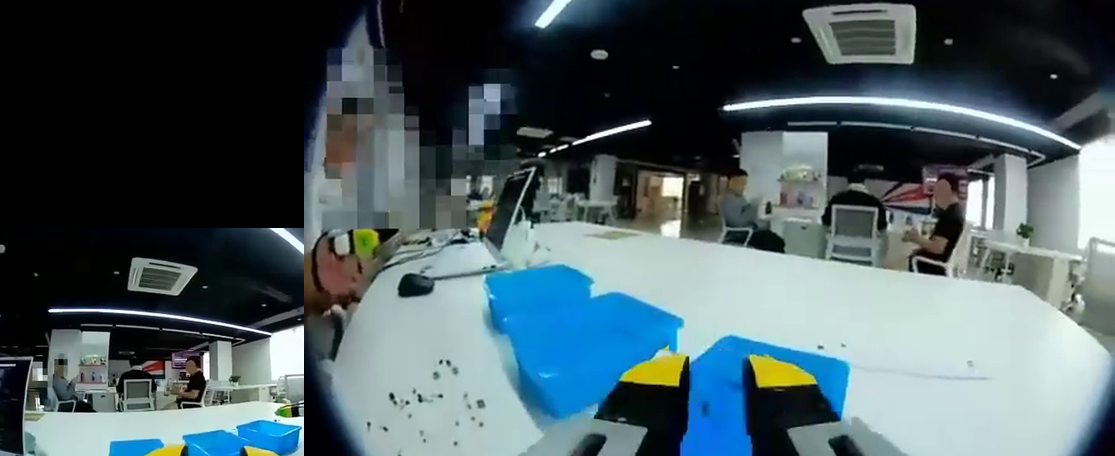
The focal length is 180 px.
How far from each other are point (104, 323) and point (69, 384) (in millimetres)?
2827

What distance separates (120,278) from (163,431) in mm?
2795

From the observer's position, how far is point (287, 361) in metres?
3.646

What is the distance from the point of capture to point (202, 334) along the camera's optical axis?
16.699 feet

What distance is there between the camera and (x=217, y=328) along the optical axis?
4.789m

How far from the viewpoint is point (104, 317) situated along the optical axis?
4.604 m

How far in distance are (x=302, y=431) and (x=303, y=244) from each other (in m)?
2.211

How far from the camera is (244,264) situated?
226.3 centimetres

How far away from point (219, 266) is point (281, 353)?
3.248 metres

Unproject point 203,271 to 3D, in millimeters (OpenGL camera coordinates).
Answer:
(746, 1166, -2607)

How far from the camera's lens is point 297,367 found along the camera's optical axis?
3.349 metres

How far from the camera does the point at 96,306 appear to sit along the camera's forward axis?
12.712 ft

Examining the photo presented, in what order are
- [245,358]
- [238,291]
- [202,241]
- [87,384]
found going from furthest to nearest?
[245,358] → [87,384] → [238,291] → [202,241]

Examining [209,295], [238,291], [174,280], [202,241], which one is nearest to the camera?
[202,241]

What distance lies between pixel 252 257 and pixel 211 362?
331.6cm

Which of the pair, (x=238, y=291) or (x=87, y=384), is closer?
(x=238, y=291)

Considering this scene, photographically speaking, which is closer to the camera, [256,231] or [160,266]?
[256,231]

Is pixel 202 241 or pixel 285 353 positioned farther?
pixel 285 353

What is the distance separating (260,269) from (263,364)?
294.6 cm

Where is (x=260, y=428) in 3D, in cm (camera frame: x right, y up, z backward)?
(33.4, -27.4, -43.2)

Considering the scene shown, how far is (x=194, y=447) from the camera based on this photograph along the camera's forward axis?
0.324 metres

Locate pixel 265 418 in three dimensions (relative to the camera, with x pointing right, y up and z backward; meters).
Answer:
(0.500, -0.349, -0.622)

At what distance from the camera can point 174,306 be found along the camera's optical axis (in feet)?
12.693
